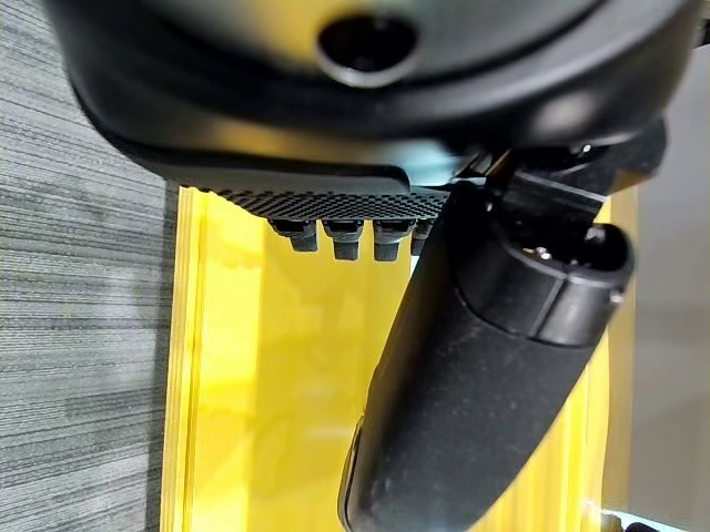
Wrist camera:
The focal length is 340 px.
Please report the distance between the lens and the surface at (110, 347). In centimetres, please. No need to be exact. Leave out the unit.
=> 47
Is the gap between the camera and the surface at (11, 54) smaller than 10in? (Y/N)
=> N
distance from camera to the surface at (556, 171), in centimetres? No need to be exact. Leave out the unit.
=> 6
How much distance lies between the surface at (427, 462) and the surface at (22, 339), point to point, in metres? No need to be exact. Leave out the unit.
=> 0.54
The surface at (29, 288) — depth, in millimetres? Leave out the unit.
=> 408
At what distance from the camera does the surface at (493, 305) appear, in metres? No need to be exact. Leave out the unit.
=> 0.07
